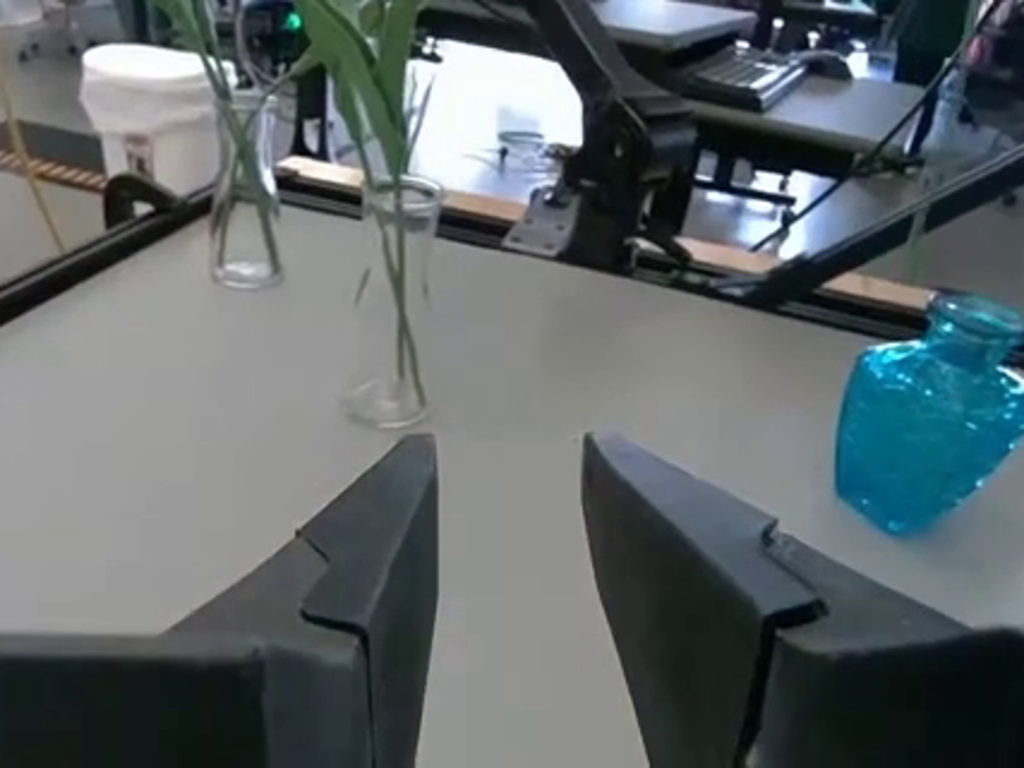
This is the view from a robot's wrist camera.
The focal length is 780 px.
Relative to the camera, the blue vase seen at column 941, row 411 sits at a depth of 0.388 metres.
